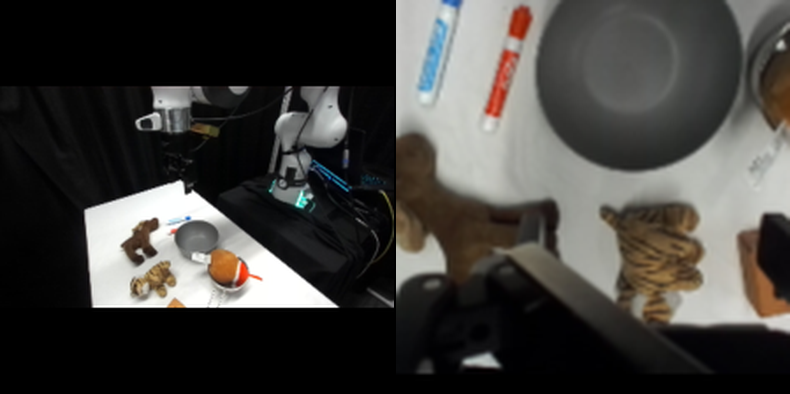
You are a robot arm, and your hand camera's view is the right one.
Comparing the spot at (741,255) with the stripy plush toy located at (651,252), the object at greater depth is the spot at (741,255).
Measured point to point, the stripy plush toy located at (651,252) and the grey bowl located at (641,61) are 187mm apart.
The deer located at (448,215) sits 398mm from the camera.
The grey bowl located at (641,61) is at a depth of 390mm.
The camera sees the spot at (457,11) at a depth of 363mm.
The spot at (768,134) appears at a camera distance of 432mm.
The distance separating the spot at (768,134) and the deer located at (448,215) is roughly 341mm.
